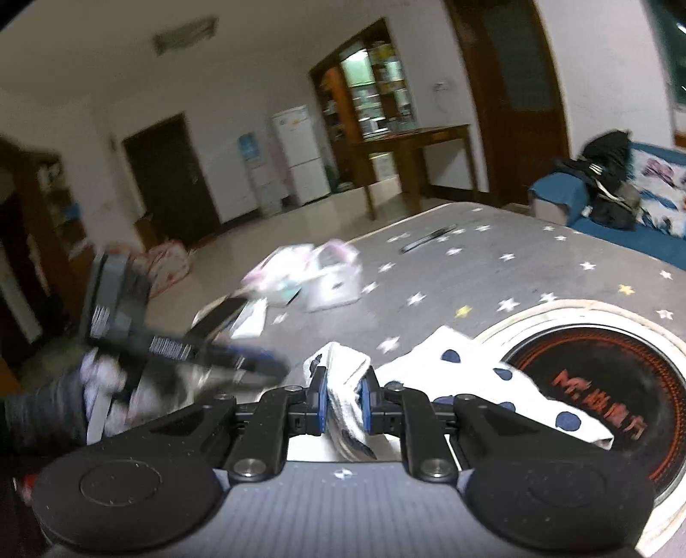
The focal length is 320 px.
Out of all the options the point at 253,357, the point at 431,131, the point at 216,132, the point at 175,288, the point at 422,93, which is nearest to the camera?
the point at 253,357

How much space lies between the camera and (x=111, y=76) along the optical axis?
102.81 inches

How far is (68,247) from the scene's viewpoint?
265.5 cm

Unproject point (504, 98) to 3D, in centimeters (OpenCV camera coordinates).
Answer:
(132.6, -162.5, 197.9)

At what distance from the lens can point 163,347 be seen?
0.667 ft

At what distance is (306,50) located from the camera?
152.89 inches

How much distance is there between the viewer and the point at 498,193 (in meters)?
2.408

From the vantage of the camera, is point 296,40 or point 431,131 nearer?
point 431,131

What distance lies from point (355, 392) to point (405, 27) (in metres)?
3.352

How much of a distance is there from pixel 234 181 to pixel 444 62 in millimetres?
3362

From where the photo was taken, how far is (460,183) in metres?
2.757

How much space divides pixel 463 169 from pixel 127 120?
4470mm

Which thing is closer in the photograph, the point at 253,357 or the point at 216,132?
the point at 253,357

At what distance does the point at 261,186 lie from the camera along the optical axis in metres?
4.498

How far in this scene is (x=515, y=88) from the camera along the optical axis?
1777 millimetres

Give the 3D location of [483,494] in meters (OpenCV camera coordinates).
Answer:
(0.025, 0.034, 0.045)

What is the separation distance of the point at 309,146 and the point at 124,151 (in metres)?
2.767

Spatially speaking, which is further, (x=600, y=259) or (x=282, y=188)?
(x=282, y=188)

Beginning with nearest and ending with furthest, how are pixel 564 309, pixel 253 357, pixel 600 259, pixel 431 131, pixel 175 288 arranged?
1. pixel 253 357
2. pixel 564 309
3. pixel 600 259
4. pixel 431 131
5. pixel 175 288

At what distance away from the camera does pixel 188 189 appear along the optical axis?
411.5cm

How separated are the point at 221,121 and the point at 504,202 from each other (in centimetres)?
391.8

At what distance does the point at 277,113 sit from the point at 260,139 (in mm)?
527

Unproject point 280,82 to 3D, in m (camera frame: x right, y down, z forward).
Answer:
(-0.929, -3.283, 3.996)
